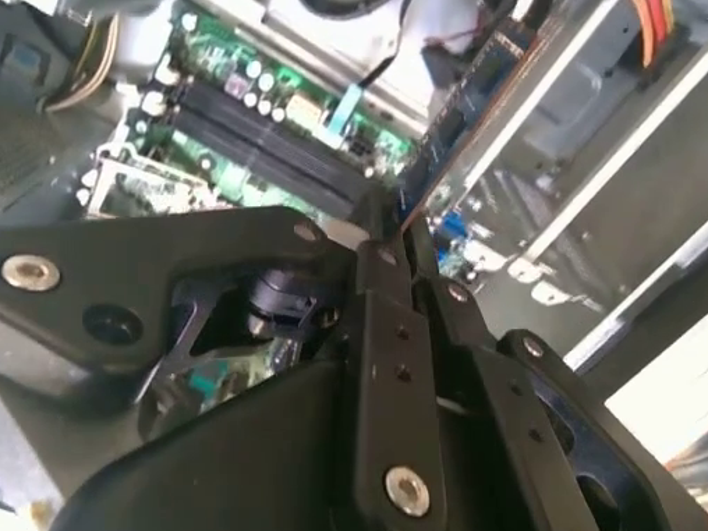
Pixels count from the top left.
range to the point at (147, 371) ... 70 mm.
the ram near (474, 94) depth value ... 131 mm.
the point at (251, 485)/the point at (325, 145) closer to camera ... The point at (251, 485).
